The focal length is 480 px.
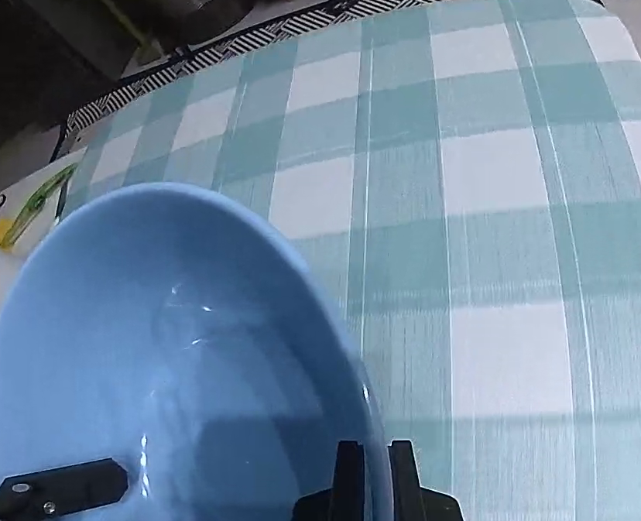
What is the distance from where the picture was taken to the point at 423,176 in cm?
37.0

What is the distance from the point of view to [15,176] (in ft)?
6.038

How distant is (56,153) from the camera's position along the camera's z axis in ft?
5.655

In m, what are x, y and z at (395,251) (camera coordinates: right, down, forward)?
(0.055, -0.007, 0.351)

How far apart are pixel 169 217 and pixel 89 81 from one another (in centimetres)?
191.3

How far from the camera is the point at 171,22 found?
1.520 m

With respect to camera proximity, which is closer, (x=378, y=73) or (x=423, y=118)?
(x=423, y=118)

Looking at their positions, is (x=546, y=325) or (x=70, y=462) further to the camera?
(x=546, y=325)

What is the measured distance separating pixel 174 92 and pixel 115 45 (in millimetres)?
1451

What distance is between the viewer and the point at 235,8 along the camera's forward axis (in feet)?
4.937

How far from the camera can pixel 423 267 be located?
335mm

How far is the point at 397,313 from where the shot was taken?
0.328 m

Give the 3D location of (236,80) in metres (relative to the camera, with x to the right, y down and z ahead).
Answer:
(-0.104, -0.221, 0.544)

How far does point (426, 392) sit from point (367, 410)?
21.1 cm

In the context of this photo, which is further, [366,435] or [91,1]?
[91,1]

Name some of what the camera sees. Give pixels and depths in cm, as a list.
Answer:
- table (502, 207): 33.0 cm

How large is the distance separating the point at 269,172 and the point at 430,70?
0.181 m

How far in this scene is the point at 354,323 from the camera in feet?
1.109
